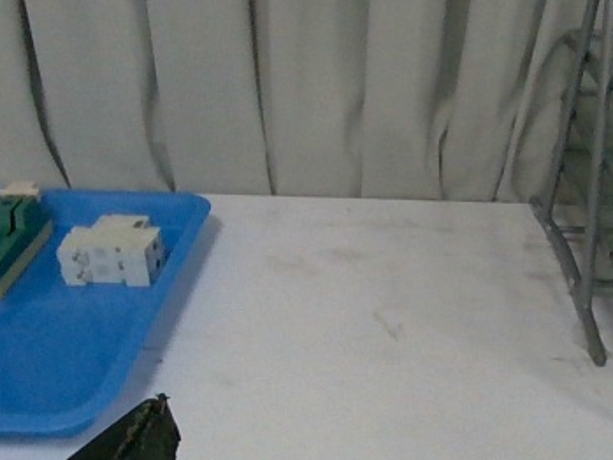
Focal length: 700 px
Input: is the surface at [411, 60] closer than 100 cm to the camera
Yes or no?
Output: Yes
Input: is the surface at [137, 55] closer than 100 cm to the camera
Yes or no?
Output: Yes
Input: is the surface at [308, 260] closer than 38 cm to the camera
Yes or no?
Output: No
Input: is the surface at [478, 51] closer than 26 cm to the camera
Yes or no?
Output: No
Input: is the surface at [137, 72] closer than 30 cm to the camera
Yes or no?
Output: No
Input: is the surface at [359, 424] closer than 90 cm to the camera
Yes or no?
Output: Yes
